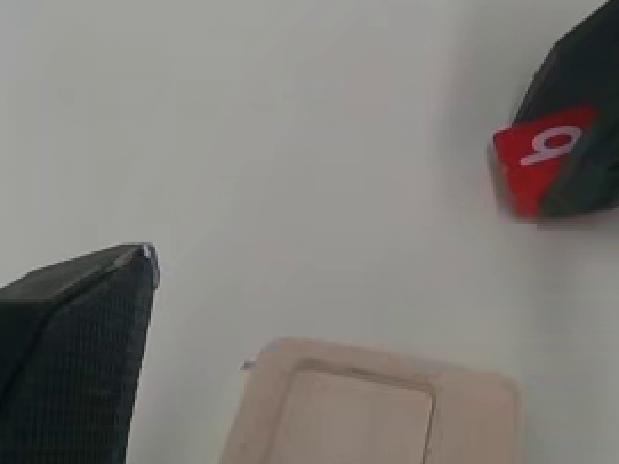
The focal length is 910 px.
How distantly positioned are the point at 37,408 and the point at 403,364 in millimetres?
164

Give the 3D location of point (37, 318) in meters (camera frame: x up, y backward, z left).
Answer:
(-0.007, -0.077, 0.022)

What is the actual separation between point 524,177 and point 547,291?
0.112 feet

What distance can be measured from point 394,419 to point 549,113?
0.346ft

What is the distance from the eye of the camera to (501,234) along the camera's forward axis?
0.857 ft

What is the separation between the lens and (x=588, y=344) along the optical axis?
0.233 metres

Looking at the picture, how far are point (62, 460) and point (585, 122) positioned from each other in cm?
20.1

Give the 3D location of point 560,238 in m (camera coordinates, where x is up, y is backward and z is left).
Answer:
(-0.002, -0.258, -0.073)

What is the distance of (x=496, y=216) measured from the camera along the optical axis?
0.266 m

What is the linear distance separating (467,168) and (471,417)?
3.61 inches

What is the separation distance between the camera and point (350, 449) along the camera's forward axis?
0.212 meters

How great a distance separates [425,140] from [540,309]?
0.247 feet

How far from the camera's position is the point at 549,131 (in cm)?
25.7

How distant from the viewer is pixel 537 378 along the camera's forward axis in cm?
22.7

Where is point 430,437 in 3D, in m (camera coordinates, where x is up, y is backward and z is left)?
(-0.049, -0.214, -0.029)

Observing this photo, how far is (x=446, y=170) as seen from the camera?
28.1 centimetres

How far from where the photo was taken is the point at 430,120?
0.299 meters

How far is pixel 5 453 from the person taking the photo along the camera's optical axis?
68mm
